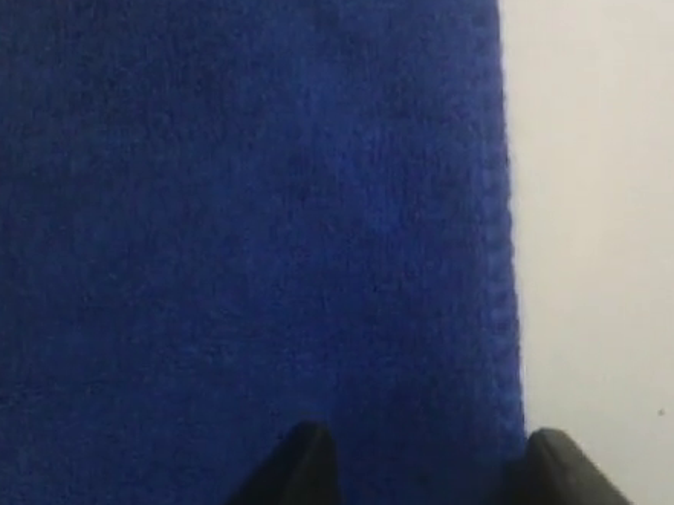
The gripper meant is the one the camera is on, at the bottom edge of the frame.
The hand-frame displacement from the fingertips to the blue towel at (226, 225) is 3.2 centimetres left, 3.8 centimetres up and 1.6 centimetres forward.
